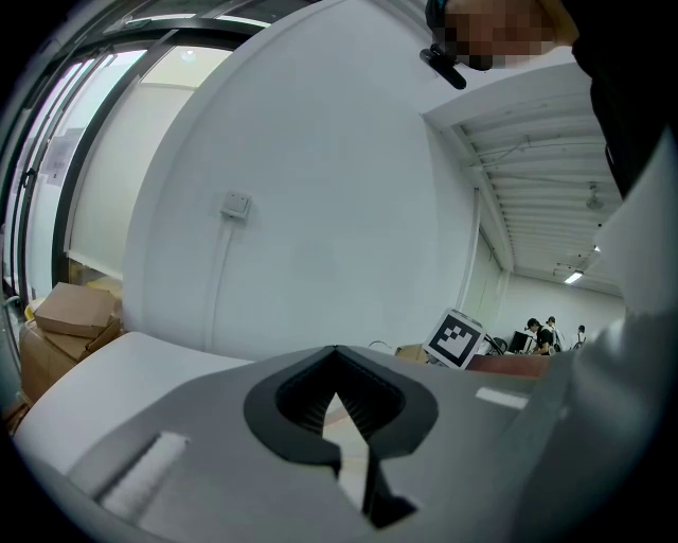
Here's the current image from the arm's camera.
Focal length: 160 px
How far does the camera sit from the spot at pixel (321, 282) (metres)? 0.68
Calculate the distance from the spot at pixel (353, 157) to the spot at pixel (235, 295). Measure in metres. 0.78
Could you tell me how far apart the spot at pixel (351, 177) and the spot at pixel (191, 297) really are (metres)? 0.82
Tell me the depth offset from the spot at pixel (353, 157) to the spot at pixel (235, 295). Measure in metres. -0.12
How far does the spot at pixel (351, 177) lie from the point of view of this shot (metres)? 0.67
